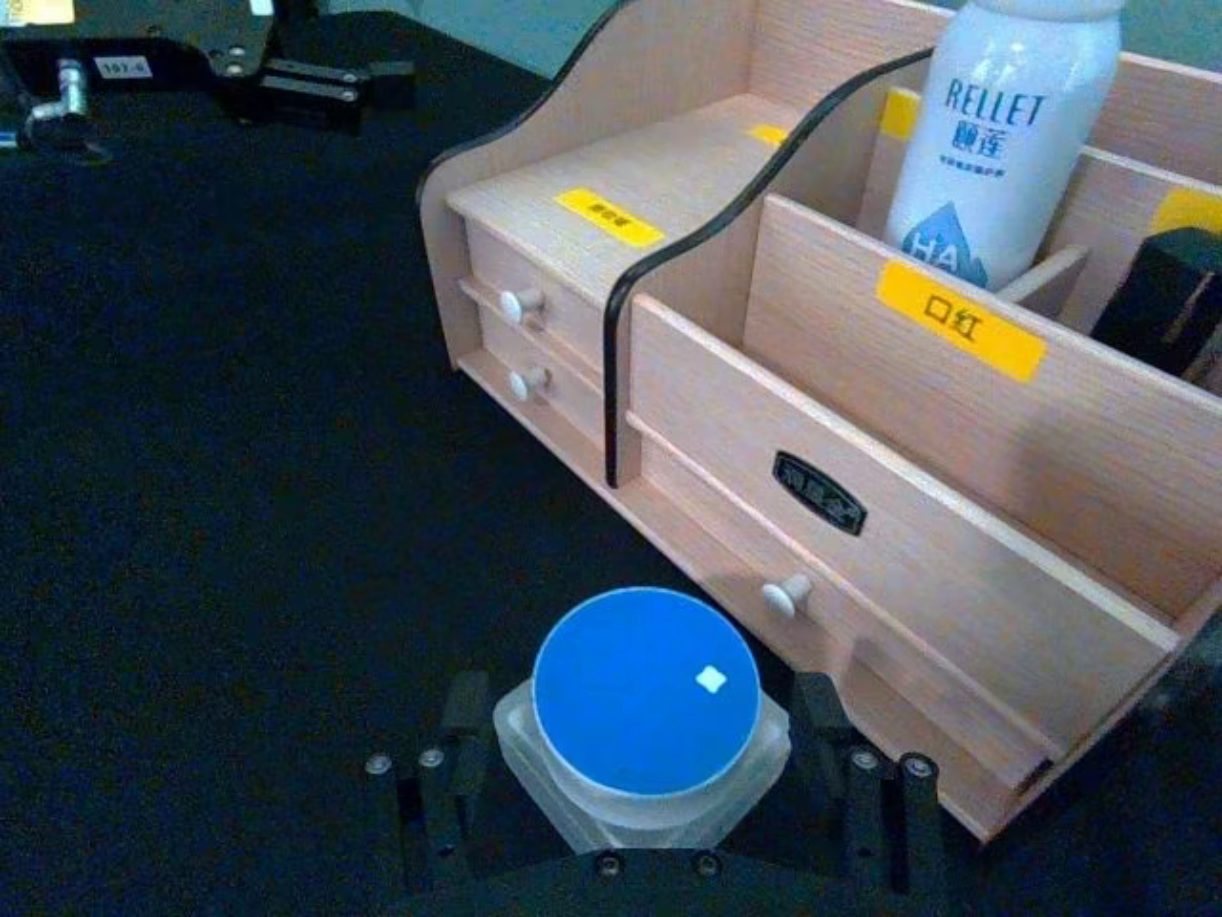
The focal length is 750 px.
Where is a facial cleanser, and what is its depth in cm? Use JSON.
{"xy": [1003, 134], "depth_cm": 19.0}
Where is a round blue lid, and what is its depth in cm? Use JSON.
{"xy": [648, 698], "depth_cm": 17.4}
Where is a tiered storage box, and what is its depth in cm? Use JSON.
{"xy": [841, 383], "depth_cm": 25.3}
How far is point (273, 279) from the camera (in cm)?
40.3
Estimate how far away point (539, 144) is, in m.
0.308
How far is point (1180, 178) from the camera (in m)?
0.206
